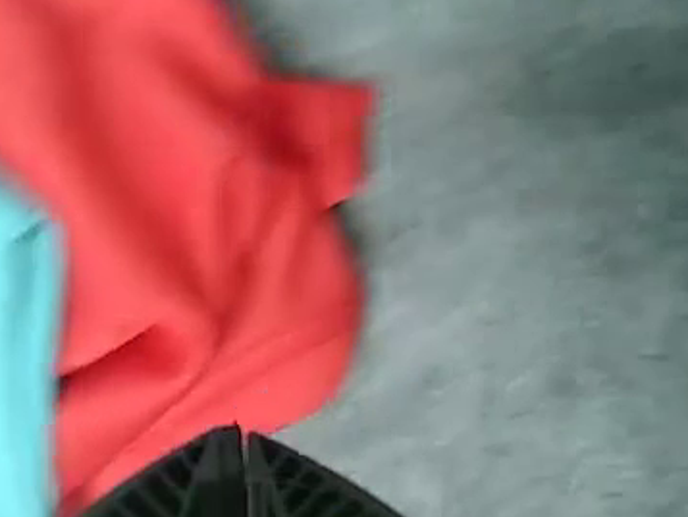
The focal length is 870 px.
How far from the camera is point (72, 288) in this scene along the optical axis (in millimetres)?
201

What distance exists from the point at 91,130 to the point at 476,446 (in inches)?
5.53

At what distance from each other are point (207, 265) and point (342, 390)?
73 mm

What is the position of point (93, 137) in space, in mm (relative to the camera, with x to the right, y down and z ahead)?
(-60, -29, 208)

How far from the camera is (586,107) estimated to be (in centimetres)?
25.1

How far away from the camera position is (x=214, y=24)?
226 millimetres

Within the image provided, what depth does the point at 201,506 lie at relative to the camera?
0.371 feet

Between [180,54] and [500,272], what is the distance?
10.8 centimetres

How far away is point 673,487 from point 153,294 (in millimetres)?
159

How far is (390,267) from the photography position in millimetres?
257

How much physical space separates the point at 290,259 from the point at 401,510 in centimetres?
8.8

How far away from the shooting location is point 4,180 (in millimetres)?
203

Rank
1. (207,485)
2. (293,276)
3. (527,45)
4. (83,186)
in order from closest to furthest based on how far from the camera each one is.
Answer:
(207,485), (83,186), (293,276), (527,45)

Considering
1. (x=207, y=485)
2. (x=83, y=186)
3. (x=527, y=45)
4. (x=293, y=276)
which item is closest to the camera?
(x=207, y=485)

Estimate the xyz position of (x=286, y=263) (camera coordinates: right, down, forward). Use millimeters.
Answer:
(-15, 1, 224)

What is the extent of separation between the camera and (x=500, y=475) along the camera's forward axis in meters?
0.256

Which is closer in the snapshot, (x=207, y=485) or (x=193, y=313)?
(x=207, y=485)

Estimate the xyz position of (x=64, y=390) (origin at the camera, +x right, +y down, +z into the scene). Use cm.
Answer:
(-6.7, 3.2, 20.6)

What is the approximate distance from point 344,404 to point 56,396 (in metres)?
0.089

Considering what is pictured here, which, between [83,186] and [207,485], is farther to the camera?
[83,186]

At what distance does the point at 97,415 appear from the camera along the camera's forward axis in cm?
20.7

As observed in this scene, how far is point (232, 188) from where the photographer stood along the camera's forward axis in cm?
20.7

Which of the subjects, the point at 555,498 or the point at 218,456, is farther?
the point at 555,498
